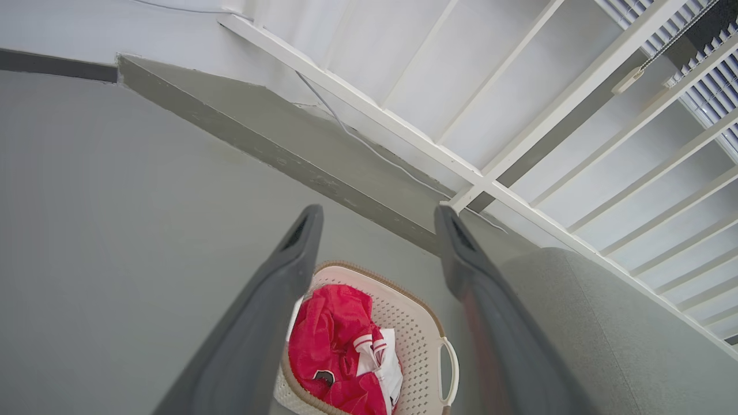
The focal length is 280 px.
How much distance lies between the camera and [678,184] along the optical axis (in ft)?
2.771

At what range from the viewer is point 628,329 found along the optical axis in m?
0.489

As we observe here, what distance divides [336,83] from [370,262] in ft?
1.585

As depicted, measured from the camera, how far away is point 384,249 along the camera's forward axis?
79.4 centimetres

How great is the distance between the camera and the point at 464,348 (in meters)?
0.693

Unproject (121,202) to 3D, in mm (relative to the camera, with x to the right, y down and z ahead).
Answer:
(-455, 10, 502)

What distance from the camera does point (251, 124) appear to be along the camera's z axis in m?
0.731

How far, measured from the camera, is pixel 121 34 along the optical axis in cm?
60.2

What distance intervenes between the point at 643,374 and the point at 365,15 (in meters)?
0.916

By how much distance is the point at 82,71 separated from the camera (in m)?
0.613

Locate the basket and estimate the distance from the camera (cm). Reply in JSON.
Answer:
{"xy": [418, 332], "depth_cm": 54.7}

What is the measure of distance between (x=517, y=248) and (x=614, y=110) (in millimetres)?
570

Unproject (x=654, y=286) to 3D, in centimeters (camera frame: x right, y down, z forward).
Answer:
(115.3, 36.2, 107.6)

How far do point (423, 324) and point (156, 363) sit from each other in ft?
1.437

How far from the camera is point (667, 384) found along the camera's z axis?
41.4 centimetres

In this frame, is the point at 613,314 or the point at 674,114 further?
the point at 674,114

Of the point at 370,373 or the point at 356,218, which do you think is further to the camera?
the point at 356,218

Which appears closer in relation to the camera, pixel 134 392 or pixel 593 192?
pixel 134 392
